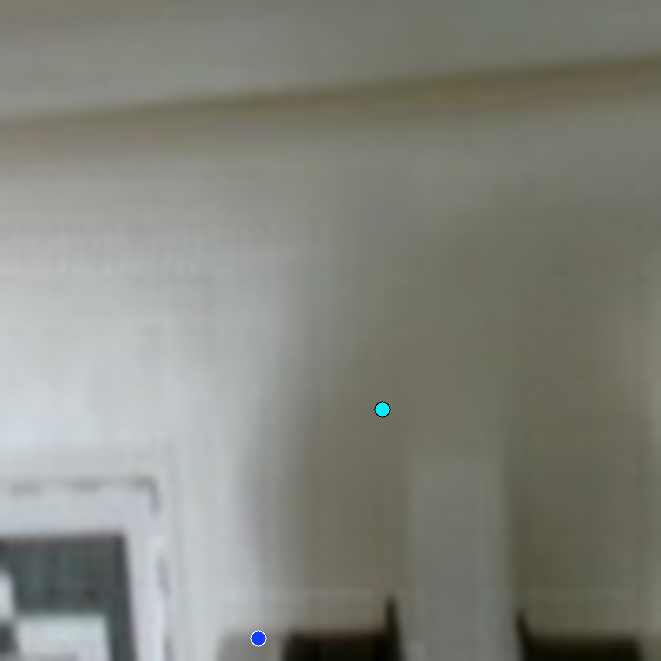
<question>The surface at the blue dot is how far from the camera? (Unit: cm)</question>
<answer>8</answer>
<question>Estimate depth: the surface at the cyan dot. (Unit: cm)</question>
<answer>8</answer>
